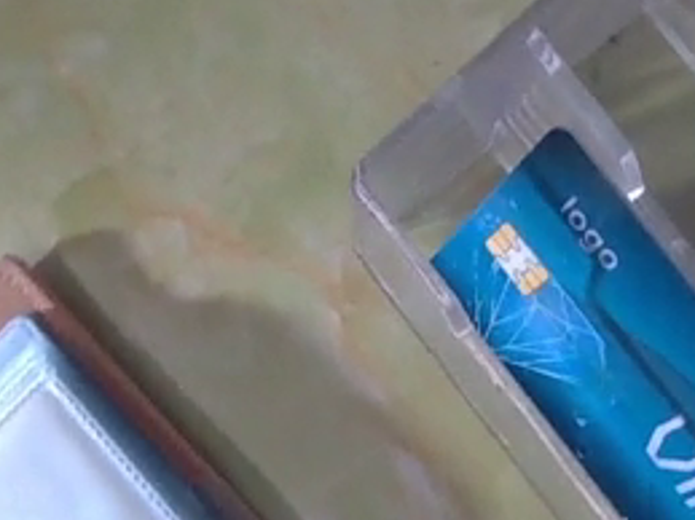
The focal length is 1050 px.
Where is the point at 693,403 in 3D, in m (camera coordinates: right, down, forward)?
(0.049, 0.021, 0.145)

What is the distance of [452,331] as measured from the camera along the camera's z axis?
0.631ft

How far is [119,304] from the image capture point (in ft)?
0.70

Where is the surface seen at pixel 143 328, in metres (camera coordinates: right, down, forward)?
(-0.039, 0.013, 0.213)

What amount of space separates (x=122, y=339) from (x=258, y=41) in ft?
0.21

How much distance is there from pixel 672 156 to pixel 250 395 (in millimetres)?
91

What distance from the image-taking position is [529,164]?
0.485ft

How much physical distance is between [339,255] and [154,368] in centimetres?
4.4

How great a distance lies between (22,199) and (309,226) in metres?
0.06

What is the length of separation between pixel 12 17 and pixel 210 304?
0.07 meters

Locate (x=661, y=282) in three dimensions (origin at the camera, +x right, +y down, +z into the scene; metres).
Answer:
(0.043, 0.003, 0.139)

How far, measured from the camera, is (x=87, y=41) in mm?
214

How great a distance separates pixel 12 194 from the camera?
0.724 feet

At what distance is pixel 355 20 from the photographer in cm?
19.6

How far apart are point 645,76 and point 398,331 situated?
0.213 ft

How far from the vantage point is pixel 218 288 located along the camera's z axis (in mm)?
207

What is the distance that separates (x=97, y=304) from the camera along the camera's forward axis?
216 mm

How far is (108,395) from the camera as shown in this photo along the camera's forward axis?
8.20 inches
